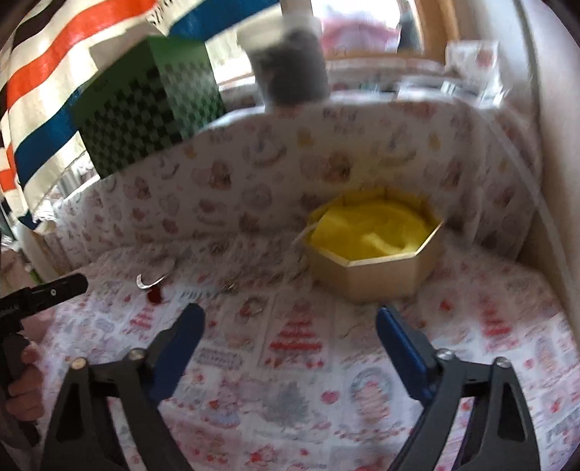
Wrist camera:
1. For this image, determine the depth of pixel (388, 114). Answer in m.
~0.157 meters
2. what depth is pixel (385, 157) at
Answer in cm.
~18.3 centimeters
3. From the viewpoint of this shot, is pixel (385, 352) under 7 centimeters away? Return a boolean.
false
